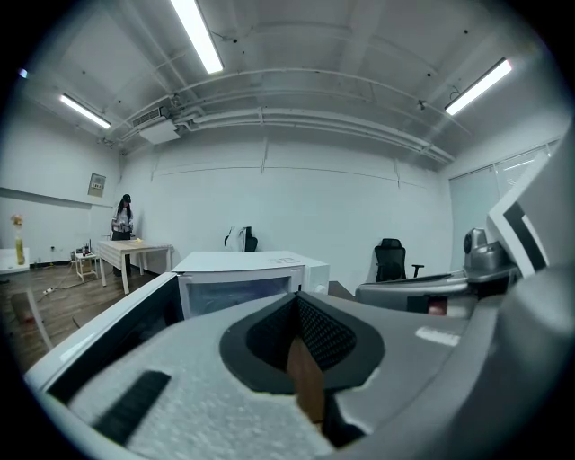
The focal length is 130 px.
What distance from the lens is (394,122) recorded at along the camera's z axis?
6.058ft

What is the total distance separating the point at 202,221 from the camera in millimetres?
2074

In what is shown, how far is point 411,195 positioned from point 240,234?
10.394 feet

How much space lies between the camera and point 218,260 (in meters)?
0.382

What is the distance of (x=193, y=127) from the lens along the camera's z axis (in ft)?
5.678

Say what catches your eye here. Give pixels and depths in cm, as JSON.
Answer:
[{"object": "microwave", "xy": [241, 273], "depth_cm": 31.9}]

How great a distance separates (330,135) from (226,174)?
6.522 ft

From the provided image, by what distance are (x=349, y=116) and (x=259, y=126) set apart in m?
1.605

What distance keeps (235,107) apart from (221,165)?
1.125 meters

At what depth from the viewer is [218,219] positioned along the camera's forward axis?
6.801 ft

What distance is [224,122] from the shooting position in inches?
67.34

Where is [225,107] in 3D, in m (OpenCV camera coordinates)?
(-1.194, -2.199, 1.846)

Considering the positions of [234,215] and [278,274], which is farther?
[234,215]

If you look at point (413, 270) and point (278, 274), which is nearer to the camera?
point (278, 274)

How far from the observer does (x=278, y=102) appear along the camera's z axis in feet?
6.094

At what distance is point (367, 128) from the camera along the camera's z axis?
5.501 ft

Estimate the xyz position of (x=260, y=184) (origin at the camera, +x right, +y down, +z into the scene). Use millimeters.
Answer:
(-492, -698, 2103)
